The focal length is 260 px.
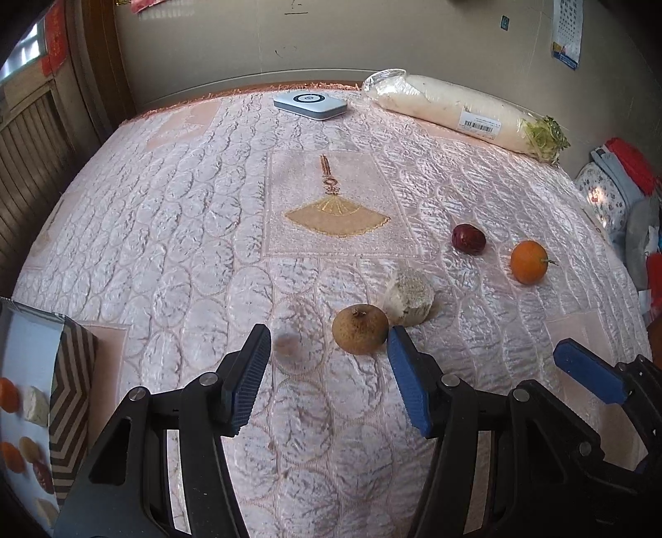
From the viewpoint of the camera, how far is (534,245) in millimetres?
142

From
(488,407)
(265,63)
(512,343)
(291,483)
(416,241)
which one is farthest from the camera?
(265,63)

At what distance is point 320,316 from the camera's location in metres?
0.142

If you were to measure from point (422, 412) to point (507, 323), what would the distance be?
11.7 centimetres

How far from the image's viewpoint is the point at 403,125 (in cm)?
27.7

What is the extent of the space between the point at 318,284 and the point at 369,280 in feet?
0.102

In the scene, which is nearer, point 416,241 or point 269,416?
point 269,416

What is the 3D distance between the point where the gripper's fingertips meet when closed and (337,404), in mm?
36

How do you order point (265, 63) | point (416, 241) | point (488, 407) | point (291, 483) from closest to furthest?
point (488, 407) → point (291, 483) → point (416, 241) → point (265, 63)

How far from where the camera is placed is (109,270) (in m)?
0.151

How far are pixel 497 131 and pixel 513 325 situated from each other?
27.0 centimetres

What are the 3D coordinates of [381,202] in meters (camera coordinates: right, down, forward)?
(0.043, -0.055, 0.196)

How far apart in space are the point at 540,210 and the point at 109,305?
41.8cm

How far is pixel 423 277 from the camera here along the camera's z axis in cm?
13.9

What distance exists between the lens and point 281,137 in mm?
251

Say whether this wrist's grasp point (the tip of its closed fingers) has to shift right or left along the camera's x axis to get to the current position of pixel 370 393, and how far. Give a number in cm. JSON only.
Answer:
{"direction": "right", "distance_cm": 2.2}

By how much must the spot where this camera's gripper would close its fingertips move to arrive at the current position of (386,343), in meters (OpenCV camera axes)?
(0.032, 0.005, 0.002)

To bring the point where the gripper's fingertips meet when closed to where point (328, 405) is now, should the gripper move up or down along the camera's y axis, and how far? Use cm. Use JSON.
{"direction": "down", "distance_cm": 3.3}

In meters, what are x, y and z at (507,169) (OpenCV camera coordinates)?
(0.229, -0.129, 0.246)

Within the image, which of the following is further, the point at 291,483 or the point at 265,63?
the point at 265,63

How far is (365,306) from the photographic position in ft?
0.402

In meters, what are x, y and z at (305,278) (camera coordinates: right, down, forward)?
(-0.013, 0.005, 0.155)

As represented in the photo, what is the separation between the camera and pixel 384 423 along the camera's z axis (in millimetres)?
109

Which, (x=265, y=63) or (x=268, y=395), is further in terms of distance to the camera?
(x=265, y=63)

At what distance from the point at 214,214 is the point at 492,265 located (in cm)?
21.8

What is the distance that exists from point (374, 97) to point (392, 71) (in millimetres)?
49

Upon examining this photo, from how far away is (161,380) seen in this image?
0.372 ft
